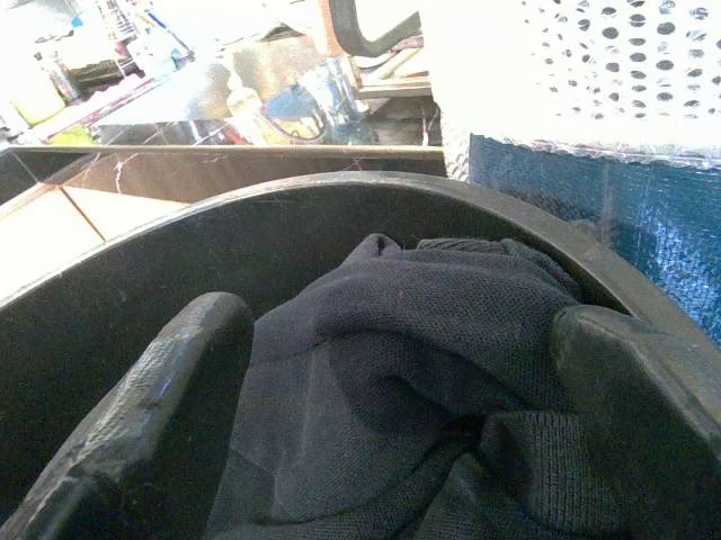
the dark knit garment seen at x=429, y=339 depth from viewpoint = 10.8 cm
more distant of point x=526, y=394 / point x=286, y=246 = Point x=286, y=246
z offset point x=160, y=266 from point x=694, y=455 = 18.6 cm
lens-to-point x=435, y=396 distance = 11.8 cm
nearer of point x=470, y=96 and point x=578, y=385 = Point x=578, y=385
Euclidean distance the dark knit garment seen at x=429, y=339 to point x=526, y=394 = 2.4 cm
